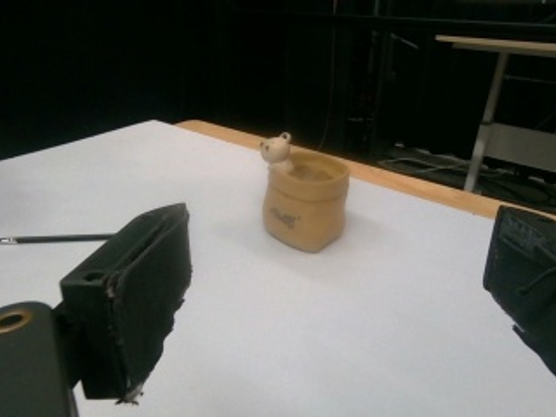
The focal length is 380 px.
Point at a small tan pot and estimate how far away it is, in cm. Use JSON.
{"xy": [304, 207], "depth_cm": 34.2}
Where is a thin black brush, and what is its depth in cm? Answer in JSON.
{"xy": [44, 238], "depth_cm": 37.6}
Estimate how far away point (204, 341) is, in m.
0.273
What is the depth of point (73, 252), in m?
0.359
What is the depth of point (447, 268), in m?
0.350
